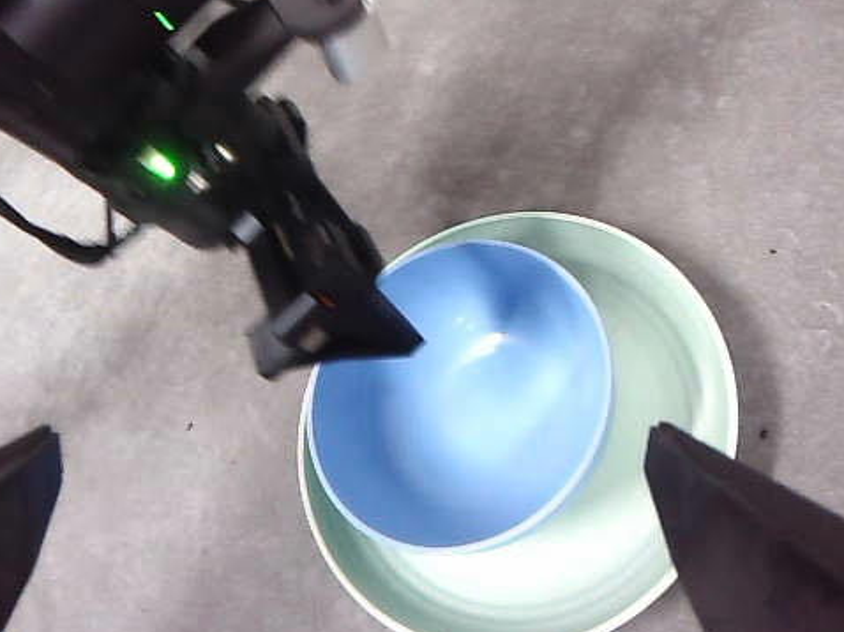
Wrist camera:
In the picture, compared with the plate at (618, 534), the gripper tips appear higher.
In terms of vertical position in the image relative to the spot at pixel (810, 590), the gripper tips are further up.
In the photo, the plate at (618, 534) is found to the right of the gripper.
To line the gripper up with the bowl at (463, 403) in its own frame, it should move 5.3 cm right and 13.1 cm down.
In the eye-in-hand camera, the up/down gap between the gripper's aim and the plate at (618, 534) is 15.2 cm down.
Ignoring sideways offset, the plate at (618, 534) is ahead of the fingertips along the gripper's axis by 16.1 cm.
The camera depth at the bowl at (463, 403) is 38.2 cm.
